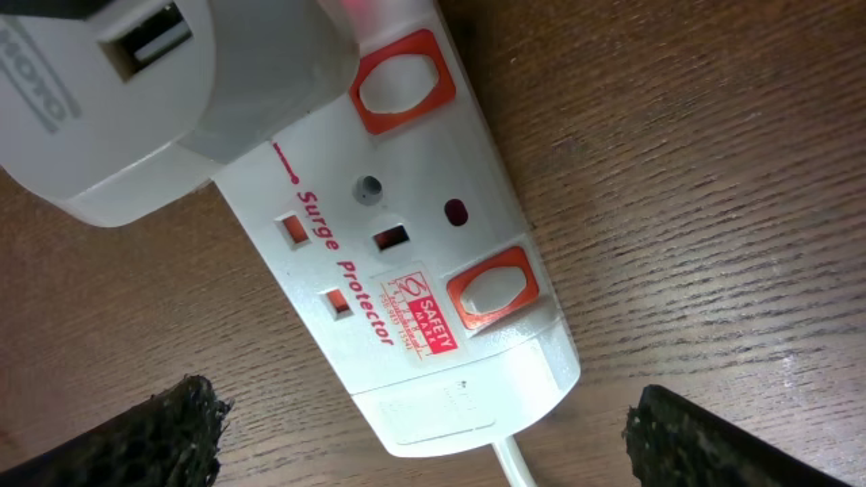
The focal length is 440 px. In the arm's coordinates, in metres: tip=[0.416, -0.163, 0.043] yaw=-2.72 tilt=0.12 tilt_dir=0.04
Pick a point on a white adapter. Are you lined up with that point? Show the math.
White adapter: at (135, 95)
Going straight down, the gripper lands at: (438, 340)
Gap right in the picture ≈ -0.044 m
Gap up in the picture ≈ 0.064 m
Picture right, in the arm's axes = (cos(yaw), sin(yaw)) = (cos(-2.72), sin(-2.72)) = (-0.912, -0.409)
Picture up, in the arm's axes = (-sin(yaw), cos(yaw)) = (0.409, -0.912)
Move = gap right × picture right + gap up × picture up = -0.044 × (-0.912, -0.409) + 0.064 × (0.409, -0.912) = (0.066, -0.040) m
Target = tip + move = (0.416, -0.163) + (0.066, -0.040) = (0.482, -0.203) m
Distance to move = √(0.066² + (-0.040)²) = 0.077 m
Lined up (within 0.02 m)? 0.077 ≥ 0.02, so no
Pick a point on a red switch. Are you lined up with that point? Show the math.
Red switch: at (397, 84)
Going straight down, the gripper lands at: (438, 340)
Gap right in the picture ≈ -0.010 m
Gap up in the picture ≈ 0.064 m
Picture right, in the arm's axes = (cos(yaw), sin(yaw)) = (cos(-2.72), sin(-2.72)) = (-0.912, -0.409)
Picture up, in the arm's axes = (-sin(yaw), cos(yaw)) = (0.409, -0.912)
Move = gap right × picture right + gap up × picture up = -0.010 × (-0.912, -0.409) + 0.064 × (0.409, -0.912) = (0.035, -0.054) m
Target = tip + move = (0.416, -0.163) + (0.035, -0.054) = (0.451, -0.217) m
Distance to move = √(0.035² + (-0.054)²) = 0.064 m
Lined up (within 0.02 m)? 0.064 ≥ 0.02, so no
